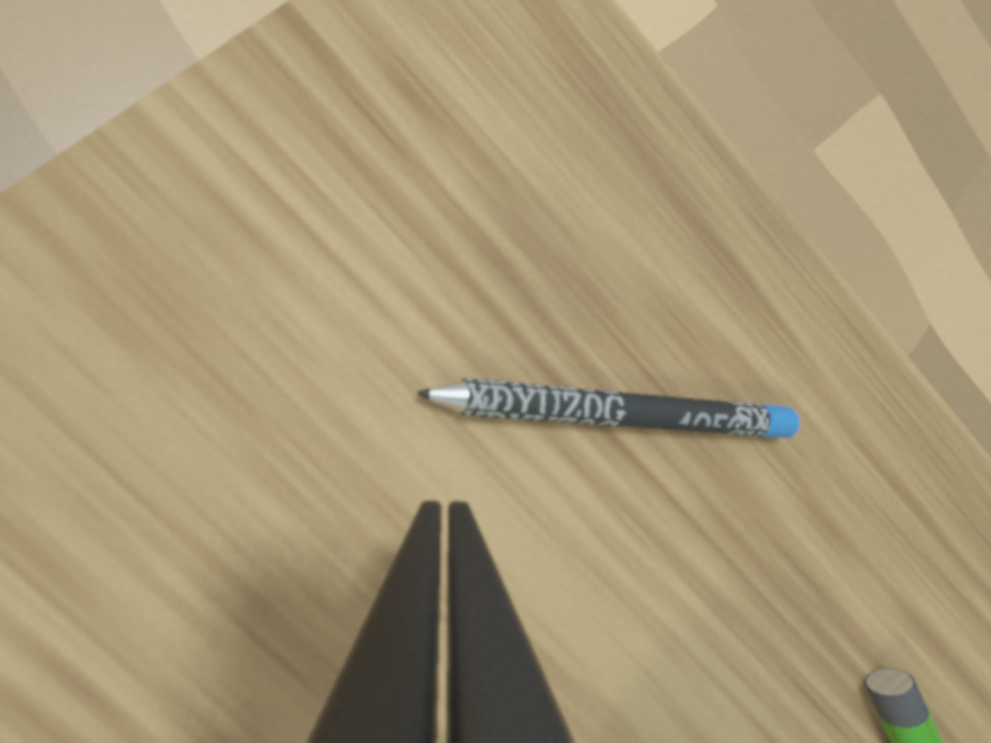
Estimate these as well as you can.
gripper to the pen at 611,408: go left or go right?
Right
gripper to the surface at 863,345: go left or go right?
Right
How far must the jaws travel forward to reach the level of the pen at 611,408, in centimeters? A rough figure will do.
7 centimeters
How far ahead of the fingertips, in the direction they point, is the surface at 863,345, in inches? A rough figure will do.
5 inches
